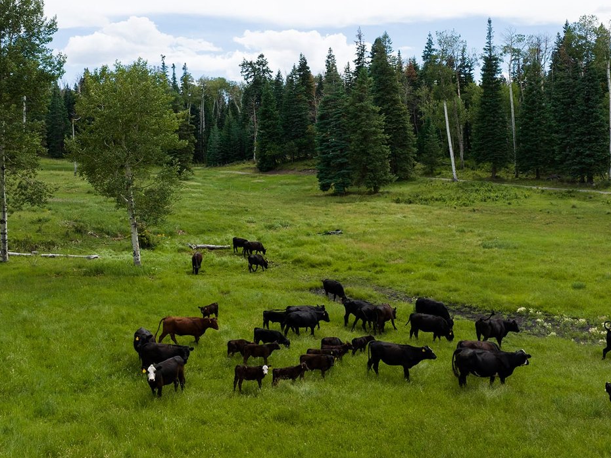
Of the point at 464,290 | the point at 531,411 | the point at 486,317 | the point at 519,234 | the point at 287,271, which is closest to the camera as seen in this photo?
the point at 531,411

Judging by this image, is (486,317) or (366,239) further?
(366,239)

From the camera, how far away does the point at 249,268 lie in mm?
29179

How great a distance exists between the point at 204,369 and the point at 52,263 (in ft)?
54.9

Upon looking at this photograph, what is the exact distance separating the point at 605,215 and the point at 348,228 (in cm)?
2431

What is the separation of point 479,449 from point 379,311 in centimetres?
863

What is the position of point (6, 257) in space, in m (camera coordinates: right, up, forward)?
(-15.58, -1.48, 27.02)

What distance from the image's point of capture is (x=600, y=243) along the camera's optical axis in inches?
1301

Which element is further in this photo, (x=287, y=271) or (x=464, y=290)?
(x=287, y=271)

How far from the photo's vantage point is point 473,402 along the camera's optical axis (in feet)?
40.0

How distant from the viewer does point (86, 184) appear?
65.5 meters

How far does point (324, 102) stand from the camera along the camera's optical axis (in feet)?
248

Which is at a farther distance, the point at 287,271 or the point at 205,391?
the point at 287,271

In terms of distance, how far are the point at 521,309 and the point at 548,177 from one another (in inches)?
2140

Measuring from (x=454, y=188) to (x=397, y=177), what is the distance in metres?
12.1

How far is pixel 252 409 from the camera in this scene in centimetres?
1199

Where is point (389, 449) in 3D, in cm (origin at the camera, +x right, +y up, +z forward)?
(178, -468, 1024)

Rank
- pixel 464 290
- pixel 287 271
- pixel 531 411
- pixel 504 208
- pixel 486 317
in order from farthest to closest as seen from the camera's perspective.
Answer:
pixel 504 208
pixel 287 271
pixel 464 290
pixel 486 317
pixel 531 411

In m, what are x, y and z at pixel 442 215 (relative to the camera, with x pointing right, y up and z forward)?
(13.76, 1.38, 47.71)

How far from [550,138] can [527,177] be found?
6900 mm

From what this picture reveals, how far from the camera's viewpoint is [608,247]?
3179cm

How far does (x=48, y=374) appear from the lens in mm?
13802

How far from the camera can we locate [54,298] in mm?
20379
